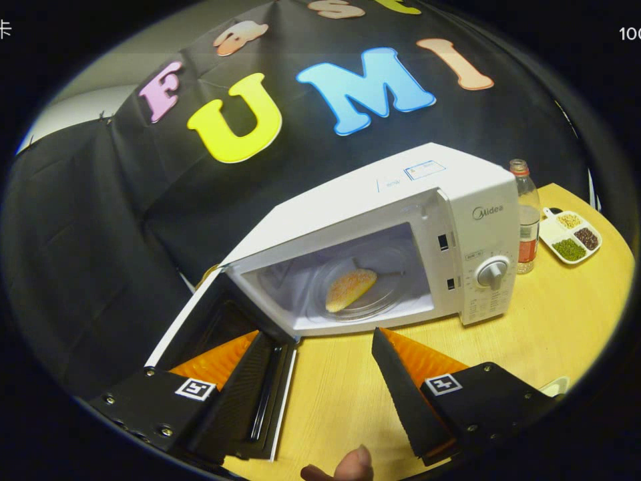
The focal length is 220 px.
How far from the camera would you say the spot at (254, 196) is? approximately 658 millimeters
Determine the distance from the food at (349, 287) to the microwave oven at (408, 220). approximately 233 millimeters
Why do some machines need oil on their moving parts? Oil reduces friction, so the parts move smoothly and wear out more slowly.
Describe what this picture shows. Two orange-tipped gripper fingers reach toward a white appliance with its door open on a wooden table, with a bottle and a divided dish to the right and colorful letters on a dark cloth behind.
Does the camera see the microwave oven at (408, 220) from a shorter distance than the spot at (193, 139)? yes
How far does the camera sit from the food at (349, 287)? approximately 402 millimeters
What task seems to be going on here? It looks like bread is being put into or taken out of a microwave.
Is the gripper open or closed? The gripper is open.
